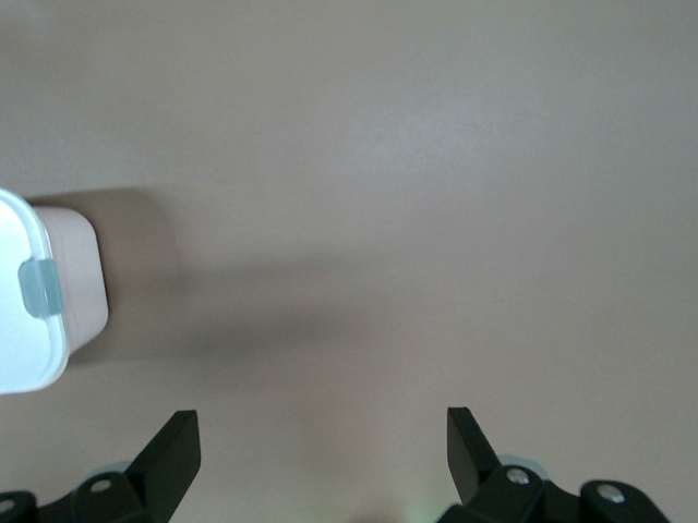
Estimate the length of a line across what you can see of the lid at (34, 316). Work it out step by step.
Physical size ≈ 20.9 cm
Opposite edges: (34, 211), (34, 389)
Size in the image = 389 − 211 = 178 px
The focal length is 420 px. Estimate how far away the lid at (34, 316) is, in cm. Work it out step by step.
Depth = focal length × physical size ÷ size in the image = 420 × 20.9 ÷ 178 = 49.3 cm
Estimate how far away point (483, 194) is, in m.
0.585
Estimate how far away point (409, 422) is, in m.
0.644
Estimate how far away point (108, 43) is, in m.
0.567
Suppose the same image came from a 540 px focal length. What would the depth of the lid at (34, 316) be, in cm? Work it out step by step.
Depth = focal length × physical size ÷ size in the image = 540 × 20.9 ÷ 178 = 63.4 cm
